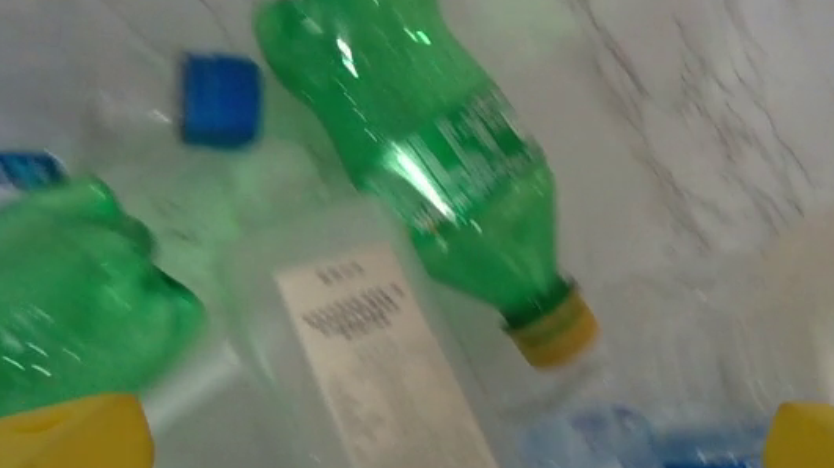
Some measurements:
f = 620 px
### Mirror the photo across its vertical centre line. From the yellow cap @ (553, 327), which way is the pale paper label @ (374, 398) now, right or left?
right

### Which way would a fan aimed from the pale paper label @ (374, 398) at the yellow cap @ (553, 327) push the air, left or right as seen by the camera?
right

